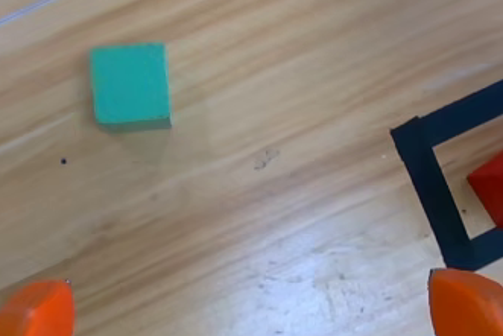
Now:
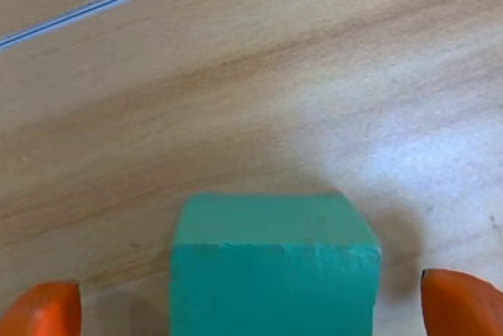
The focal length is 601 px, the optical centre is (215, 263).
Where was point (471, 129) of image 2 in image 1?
[212, 28]
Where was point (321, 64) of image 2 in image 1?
[147, 8]
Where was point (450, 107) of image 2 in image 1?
[201, 20]
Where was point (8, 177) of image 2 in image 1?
[23, 66]
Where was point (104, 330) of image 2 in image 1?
[68, 135]
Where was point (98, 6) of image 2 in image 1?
out of view
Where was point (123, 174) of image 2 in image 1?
[72, 60]
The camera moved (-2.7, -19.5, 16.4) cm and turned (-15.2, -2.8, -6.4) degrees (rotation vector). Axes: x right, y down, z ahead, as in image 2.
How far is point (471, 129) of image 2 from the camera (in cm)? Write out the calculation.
Match in image 1: (212, 28)
Lens distortion: small
With the camera's turn undone = (212, 28) rotated by (15.2, 2.8, 6.4) degrees = (284, -180)
Parallax in y = -180 - 129 = -309 px
Pixels from centre = -180 - 263 = -443 px
Depth = (focal length * move down - pixels from centre * move ahead) / parallax = (601 * (-19.5) - (-443) * 16.4) / (-309) = (-11719.5 - (-7265.2)) / (-309) = -4454.3 / (-309) = 14.4 cm
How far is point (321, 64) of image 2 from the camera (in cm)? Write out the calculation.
Match in image 1: (147, 8)
Lens distortion: small
With the camera's turn undone = (147, 8) rotated by (15.2, 2.8, 6.4) degrees = (211, -214)
Parallax in y = -214 - 64 = -278 px
Pixels from centre = -214 - 263 = -477 px
Depth = (focal length * move down - pixels from centre * move ahead) / parallax = (601 * (-19.5) - (-477) * 16.4) / (-278) = (-11719.5 - (-7822.8)) / (-278) = -3896.7 / (-278) = 14.0 cm
